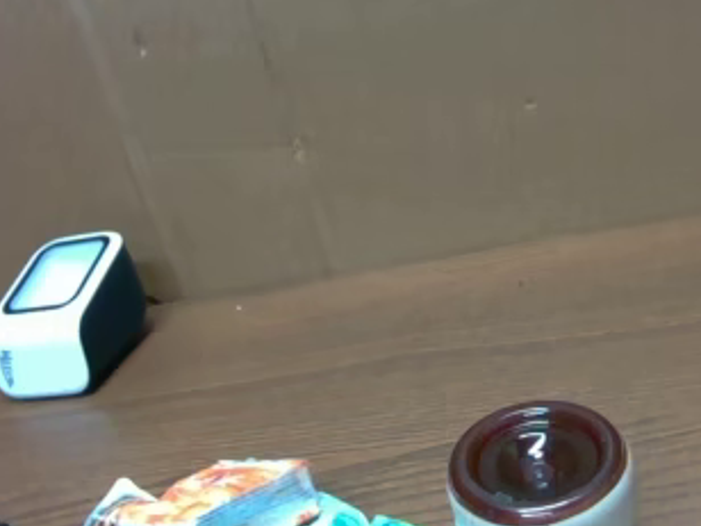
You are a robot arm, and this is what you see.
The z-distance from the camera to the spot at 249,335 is 59.6 centimeters.
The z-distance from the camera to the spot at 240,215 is 65.5 centimeters.
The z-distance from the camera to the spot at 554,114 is 56.4 centimeters.
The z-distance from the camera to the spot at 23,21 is 61.7 centimeters.
